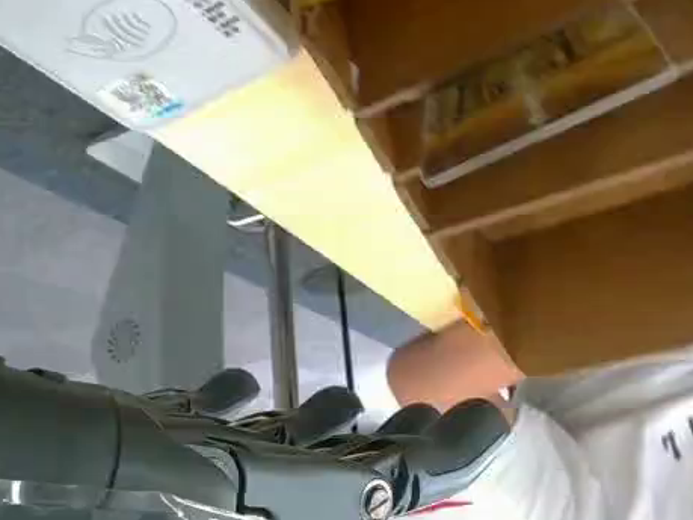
From pixel <3, 185>, how far is pixel <132, 251>? (Unit: cm) Answer in JSON.
=> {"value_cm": 53}
From pixel <622, 463>, how far is pixel <659, 259>? (Unit: cm) Answer in JSON.
=> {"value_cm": 58}
From pixel <195, 244>, how far is pixel <571, 345>? (Unit: cm) Answer in JSON.
=> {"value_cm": 128}
From this vantage point, how far off is pixel <195, 244>? (Unit: cm) Answer in JSON.
=> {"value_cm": 146}
Between pixel <132, 251> and pixel <622, 463>, which is further from where the shot was taken? Answer in JSON.
=> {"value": "pixel <132, 251>"}
How far does the camera sit from pixel <571, 345>? (Unit: cm) Answer in JSON.
=> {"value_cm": 26}
